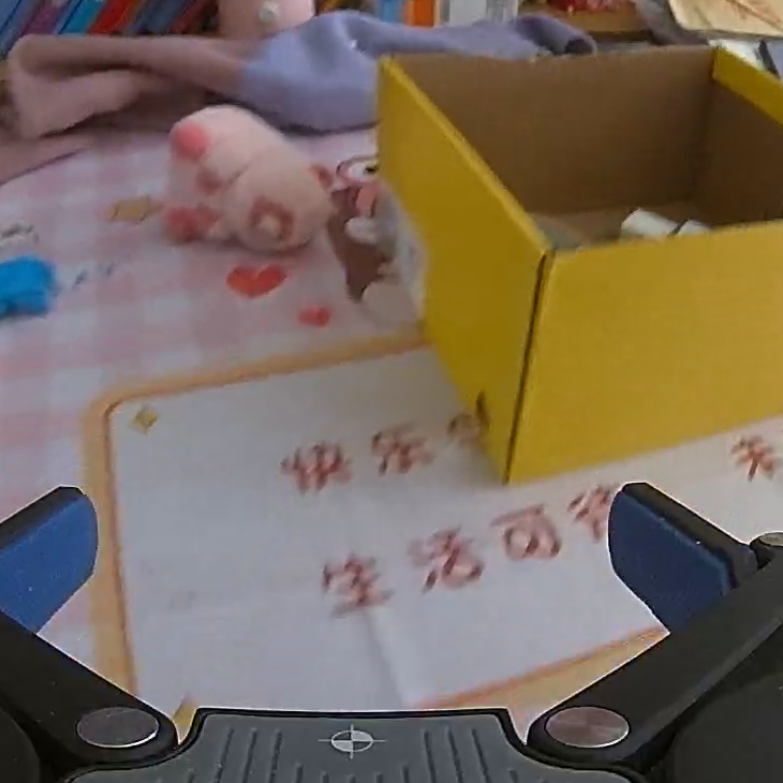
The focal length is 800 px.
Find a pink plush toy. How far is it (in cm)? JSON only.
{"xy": [245, 188], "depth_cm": 45.4}
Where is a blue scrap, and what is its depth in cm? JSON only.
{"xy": [15, 290], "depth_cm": 42.3}
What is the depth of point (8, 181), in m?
0.571
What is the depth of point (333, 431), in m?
0.364
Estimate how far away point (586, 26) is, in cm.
77.3
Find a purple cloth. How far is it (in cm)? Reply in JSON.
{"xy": [181, 74], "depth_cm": 59.0}
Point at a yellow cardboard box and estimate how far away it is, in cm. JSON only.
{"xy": [675, 333], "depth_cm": 30.2}
